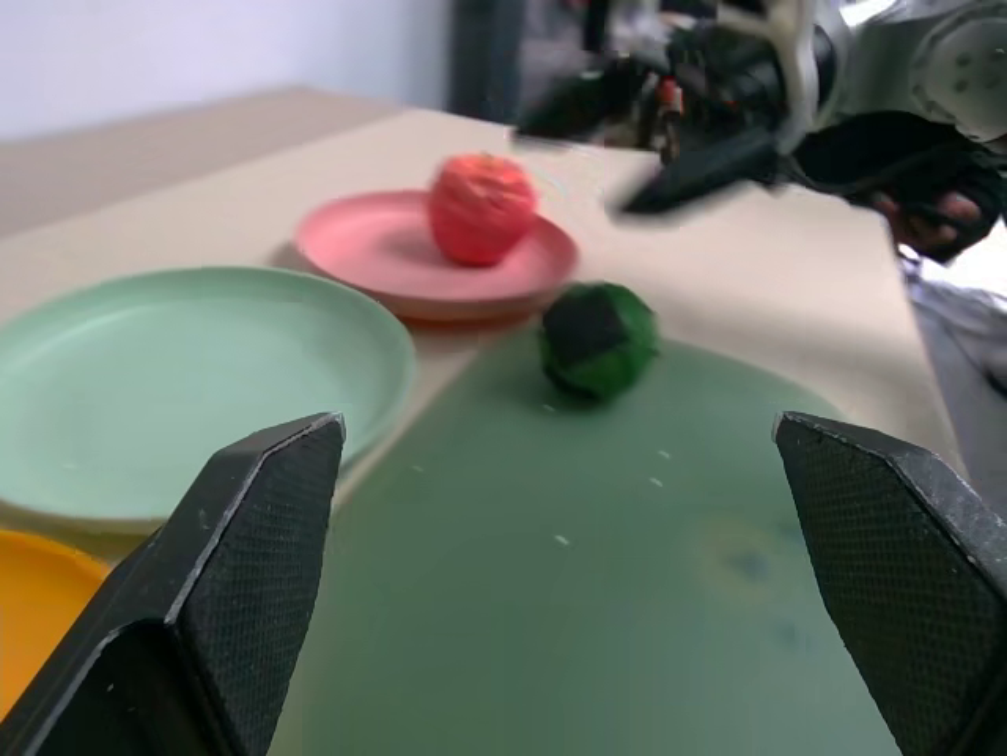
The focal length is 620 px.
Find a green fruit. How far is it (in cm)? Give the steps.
Location: (600, 329)
Edges: (556, 300), (637, 381)
Size in the image = √((637 − 556)² + (381 − 300)²) = 115 px
Real size ≈ 5.8 cm
Distance from the camera = focal length × real size / size in the image = 620 × 5.8 / 115 = 31.3 cm
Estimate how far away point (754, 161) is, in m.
0.245
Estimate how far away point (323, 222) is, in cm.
45.9
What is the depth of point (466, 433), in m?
0.294
